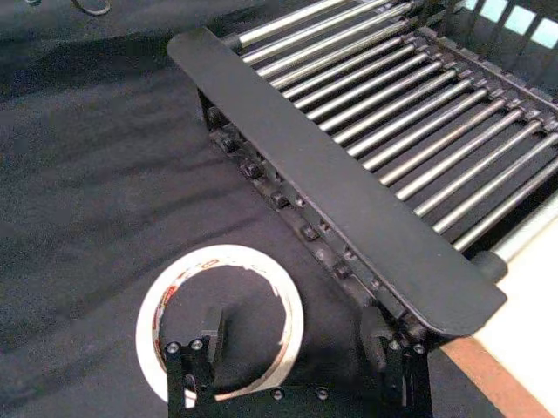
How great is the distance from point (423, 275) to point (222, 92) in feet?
0.428

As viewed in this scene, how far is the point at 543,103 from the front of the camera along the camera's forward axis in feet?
0.881

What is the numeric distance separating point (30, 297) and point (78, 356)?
54mm

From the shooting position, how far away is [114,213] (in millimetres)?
243

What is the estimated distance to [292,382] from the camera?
18.2 centimetres

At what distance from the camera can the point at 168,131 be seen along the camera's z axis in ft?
0.942

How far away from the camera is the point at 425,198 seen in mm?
242

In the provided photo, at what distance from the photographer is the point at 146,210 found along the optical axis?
0.244m

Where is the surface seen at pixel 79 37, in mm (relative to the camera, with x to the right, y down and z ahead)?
(-218, -191, 367)

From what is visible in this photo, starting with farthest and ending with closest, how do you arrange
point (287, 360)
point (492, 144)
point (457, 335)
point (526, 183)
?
point (492, 144) → point (526, 183) → point (287, 360) → point (457, 335)

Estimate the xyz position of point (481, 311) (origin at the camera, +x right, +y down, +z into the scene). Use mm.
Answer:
(67, 32, 113)

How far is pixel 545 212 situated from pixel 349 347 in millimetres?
116

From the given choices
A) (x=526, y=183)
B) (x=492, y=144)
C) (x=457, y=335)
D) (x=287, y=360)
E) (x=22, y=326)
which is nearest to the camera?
(x=457, y=335)

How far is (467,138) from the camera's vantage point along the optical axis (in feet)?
0.891

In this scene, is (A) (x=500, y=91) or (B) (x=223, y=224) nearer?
(B) (x=223, y=224)

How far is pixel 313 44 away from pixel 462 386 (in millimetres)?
251

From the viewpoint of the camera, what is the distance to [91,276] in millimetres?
217

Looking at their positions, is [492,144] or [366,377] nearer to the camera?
[366,377]

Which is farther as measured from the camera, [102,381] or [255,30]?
[255,30]

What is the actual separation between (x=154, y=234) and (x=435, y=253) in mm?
178

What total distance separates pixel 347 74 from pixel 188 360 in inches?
10.63

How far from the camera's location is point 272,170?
0.758 ft

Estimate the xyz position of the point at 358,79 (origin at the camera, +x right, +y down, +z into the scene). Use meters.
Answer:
(0.068, -0.119, 0.302)
